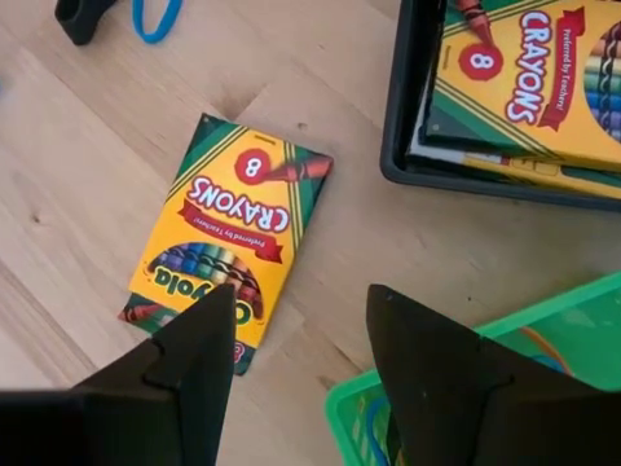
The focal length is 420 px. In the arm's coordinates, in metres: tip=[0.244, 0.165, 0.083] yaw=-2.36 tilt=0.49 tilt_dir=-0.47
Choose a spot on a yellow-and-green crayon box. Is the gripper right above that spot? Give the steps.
Yellow-and-green crayon box: at (230, 240)
Where the gripper would land: (322, 288)
Gap right in the image ≈ -0.043 m
Gap up in the image ≈ 0.023 m
Image right, in the arm's axes = (cos(yaw), sin(yaw)) = (cos(-2.36), sin(-2.36)) = (-0.710, -0.704)
Image up, in the arm's axes = (-sin(yaw), cos(yaw)) = (0.704, -0.710)
Move = gap right × image right + gap up × image up = -0.043 × (-0.710, -0.704) + 0.023 × (0.704, -0.710) = (0.047, 0.014) m
Goal = tip + move = (0.244, 0.165) + (0.047, 0.014) = (0.291, 0.179) m
Length of the move = √(0.047² + 0.014²) = 0.049 m
Lined up (within 0.02 m)? 0.049 ≥ 0.02, so no
